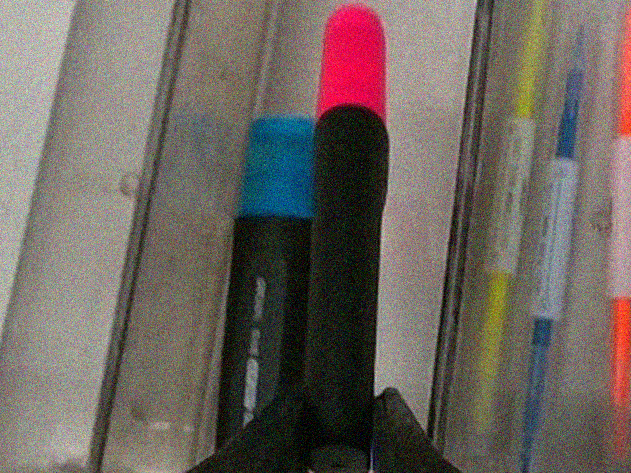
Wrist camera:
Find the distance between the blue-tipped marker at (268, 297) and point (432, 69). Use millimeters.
94 millimeters or so.
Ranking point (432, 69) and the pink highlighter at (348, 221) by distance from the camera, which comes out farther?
That's point (432, 69).
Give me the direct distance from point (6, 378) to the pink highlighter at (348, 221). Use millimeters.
About 163 millimeters.
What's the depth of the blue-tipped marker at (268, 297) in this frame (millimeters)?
Around 222 millimeters.
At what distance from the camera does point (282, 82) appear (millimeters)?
Roughly 261 millimeters from the viewpoint.
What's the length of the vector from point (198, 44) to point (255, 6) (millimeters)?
It comes to 49 millimeters.
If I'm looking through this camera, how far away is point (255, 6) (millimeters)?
Its depth is about 254 millimeters.
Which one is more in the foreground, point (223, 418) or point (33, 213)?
Point (223, 418), by the look of it.
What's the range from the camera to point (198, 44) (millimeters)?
Roughly 213 millimeters from the viewpoint.
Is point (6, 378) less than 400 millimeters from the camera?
yes
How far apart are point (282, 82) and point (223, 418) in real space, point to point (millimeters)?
About 115 millimeters.
